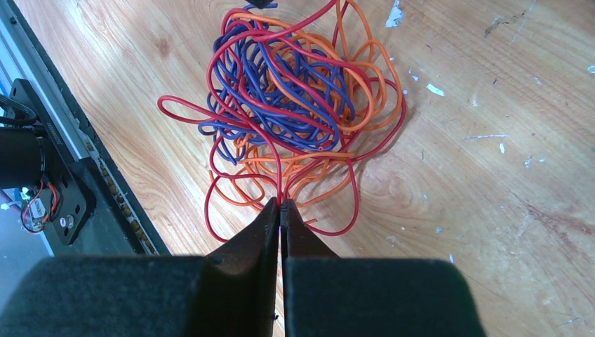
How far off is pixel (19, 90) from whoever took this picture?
Roughly 34.2 cm.
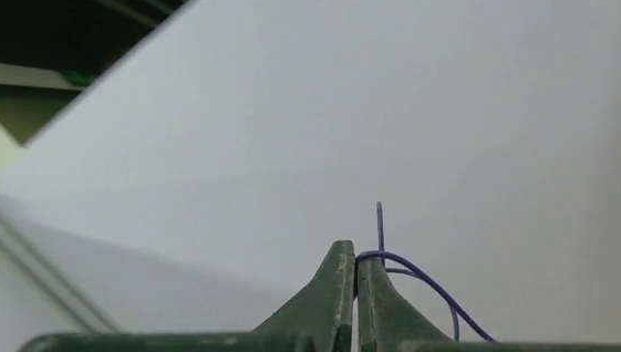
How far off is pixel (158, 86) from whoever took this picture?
Roughly 65.7 cm.
